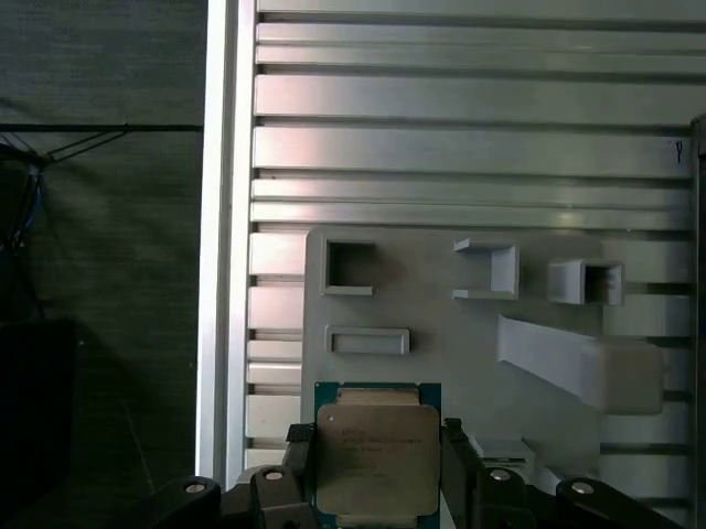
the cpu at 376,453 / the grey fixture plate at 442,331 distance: 6.9 inches.
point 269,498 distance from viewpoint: 3.9 inches.
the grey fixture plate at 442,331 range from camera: 12.4 inches.
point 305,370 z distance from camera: 12.4 inches.
